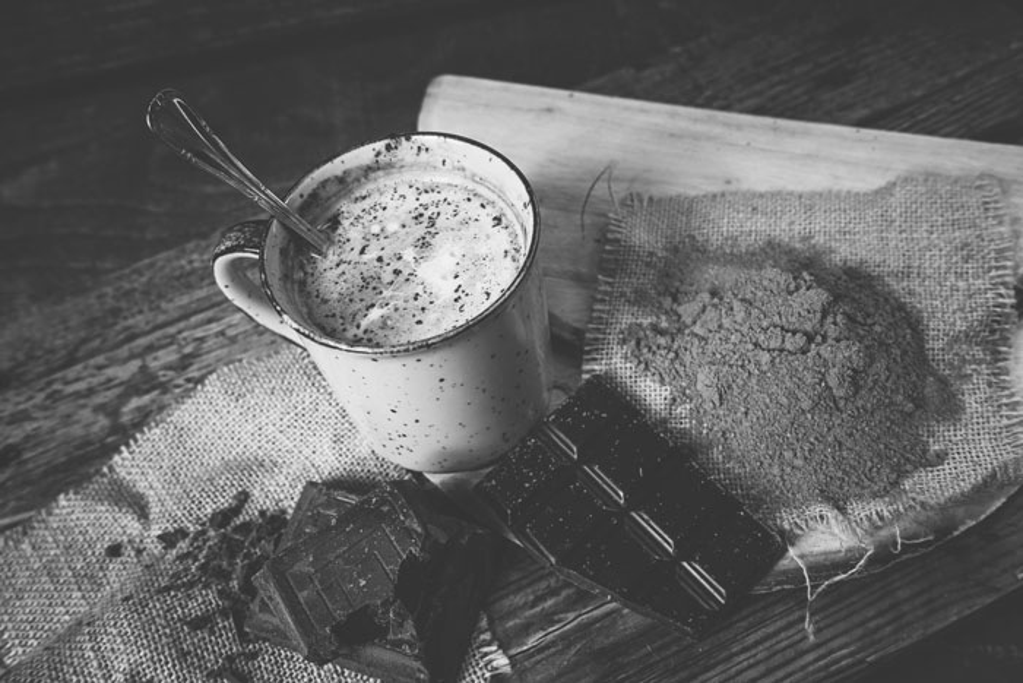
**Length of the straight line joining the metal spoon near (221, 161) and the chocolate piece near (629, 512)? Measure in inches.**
6.5 inches

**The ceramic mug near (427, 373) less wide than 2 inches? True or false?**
false

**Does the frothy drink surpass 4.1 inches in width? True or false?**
false

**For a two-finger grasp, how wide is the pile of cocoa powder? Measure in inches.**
4.3 inches

